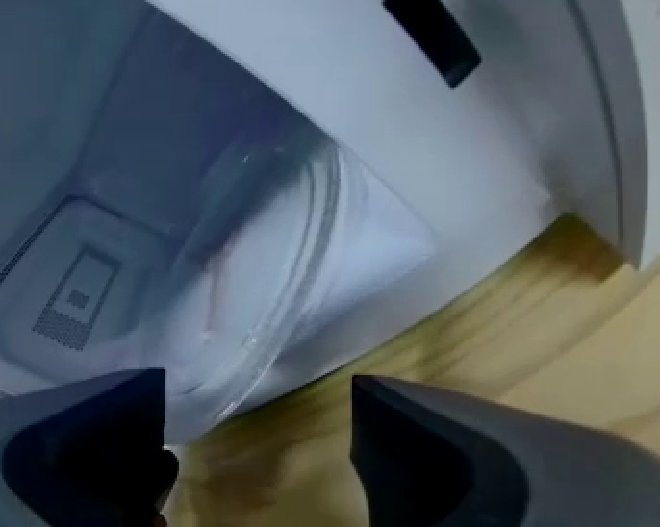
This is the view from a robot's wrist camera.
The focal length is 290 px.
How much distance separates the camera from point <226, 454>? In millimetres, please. 184 millimetres
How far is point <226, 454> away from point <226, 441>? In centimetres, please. 1.0 centimetres
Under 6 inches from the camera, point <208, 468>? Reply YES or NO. NO
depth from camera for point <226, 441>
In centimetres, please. 18.9 centimetres
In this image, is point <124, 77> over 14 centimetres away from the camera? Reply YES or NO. YES
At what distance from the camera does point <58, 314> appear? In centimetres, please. 21.6 centimetres
